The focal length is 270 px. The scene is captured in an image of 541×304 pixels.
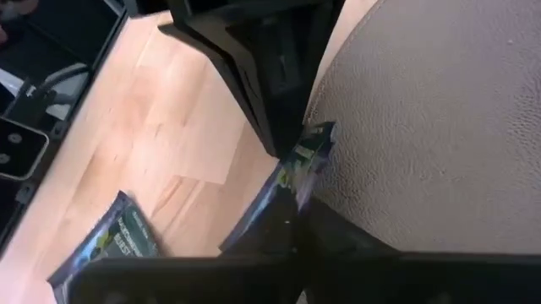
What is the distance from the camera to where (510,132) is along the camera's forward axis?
10.1 cm

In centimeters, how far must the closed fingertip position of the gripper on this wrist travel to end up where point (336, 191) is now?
2.4

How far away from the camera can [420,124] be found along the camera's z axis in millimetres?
117

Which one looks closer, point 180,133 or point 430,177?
point 430,177

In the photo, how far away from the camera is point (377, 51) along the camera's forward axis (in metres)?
0.140

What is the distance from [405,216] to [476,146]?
3.8cm

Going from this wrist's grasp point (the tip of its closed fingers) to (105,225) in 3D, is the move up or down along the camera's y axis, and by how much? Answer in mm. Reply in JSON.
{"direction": "down", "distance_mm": 28}

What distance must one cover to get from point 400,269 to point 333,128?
3.80 inches

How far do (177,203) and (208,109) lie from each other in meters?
0.063

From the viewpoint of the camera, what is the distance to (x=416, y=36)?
0.133 m

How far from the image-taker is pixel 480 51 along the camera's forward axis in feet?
0.383

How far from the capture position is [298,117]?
12.2 centimetres

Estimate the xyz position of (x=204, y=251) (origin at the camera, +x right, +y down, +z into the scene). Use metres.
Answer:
(-0.032, 0.050, 0.141)

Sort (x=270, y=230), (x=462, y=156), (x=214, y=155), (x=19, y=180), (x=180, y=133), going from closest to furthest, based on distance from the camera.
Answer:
(x=270, y=230) → (x=462, y=156) → (x=214, y=155) → (x=180, y=133) → (x=19, y=180)

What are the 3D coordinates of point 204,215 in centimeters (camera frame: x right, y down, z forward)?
(-3.4, 3.4, 15.0)

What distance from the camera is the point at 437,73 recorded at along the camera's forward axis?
12.2cm

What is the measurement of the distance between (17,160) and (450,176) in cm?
30.0

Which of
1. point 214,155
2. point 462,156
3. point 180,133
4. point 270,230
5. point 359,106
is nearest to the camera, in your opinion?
point 270,230

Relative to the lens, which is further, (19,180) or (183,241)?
(19,180)

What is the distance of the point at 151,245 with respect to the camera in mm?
153

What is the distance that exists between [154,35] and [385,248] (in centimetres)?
26.6

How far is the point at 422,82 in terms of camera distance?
123 mm

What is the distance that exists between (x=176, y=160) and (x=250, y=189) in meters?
0.061

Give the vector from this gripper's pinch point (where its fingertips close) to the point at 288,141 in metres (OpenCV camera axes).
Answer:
(-0.001, -0.024, 0.018)

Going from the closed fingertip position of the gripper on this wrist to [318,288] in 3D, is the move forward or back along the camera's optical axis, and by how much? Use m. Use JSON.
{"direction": "back", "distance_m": 0.035}

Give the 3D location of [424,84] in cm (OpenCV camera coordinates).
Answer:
(7.0, -3.1, 12.2)

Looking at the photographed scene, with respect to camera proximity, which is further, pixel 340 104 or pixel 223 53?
pixel 340 104
